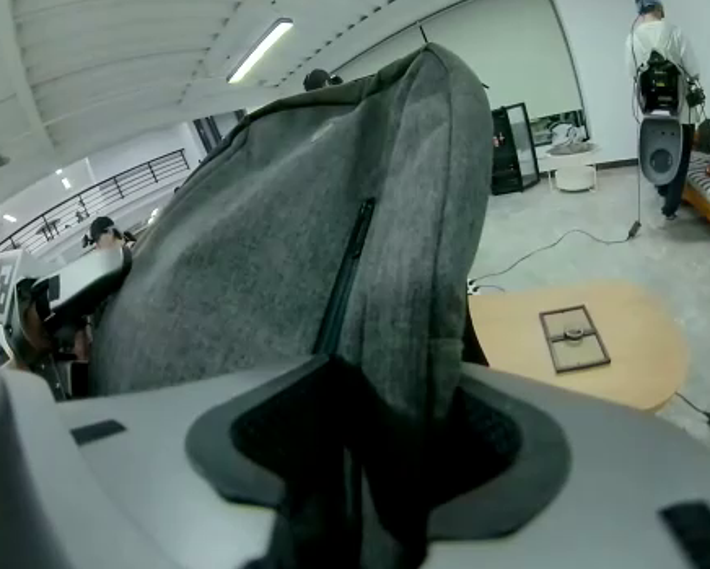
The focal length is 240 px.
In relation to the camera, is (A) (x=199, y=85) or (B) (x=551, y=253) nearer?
(B) (x=551, y=253)

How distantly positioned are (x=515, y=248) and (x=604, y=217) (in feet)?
2.590

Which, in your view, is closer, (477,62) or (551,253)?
(551,253)

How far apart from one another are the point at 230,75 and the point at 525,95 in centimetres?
329.6

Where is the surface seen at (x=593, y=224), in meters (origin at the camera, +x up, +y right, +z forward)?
(0.378, 1.747, 1.281)

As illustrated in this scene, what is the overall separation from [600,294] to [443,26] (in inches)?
130.57

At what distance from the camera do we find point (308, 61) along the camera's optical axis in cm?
275.6

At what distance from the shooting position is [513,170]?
2.167m

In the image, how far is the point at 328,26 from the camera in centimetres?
199.9

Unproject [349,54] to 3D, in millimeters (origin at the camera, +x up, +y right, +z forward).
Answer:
(3046, -182, 2465)

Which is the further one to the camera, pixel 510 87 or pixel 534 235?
pixel 510 87

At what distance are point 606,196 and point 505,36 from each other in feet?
6.822

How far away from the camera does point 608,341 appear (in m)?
0.429

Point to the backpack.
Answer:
[347, 299]

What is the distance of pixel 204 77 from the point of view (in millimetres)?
2060

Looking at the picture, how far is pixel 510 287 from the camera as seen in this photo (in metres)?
1.317

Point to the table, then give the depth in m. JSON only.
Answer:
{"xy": [590, 344], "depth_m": 0.452}

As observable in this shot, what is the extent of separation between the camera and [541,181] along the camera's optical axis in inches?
84.61

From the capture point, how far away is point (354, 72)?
2752 millimetres
